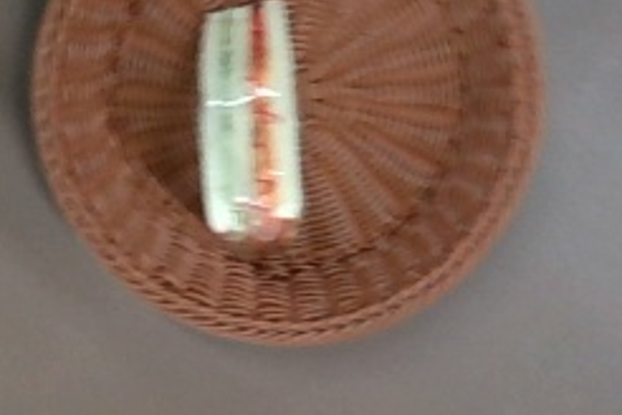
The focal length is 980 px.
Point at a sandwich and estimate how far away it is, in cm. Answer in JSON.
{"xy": [251, 117], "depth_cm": 53.8}
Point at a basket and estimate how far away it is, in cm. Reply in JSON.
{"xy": [431, 69], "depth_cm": 59.6}
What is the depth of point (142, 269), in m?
0.60
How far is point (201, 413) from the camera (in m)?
0.68
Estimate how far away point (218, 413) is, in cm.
67.7
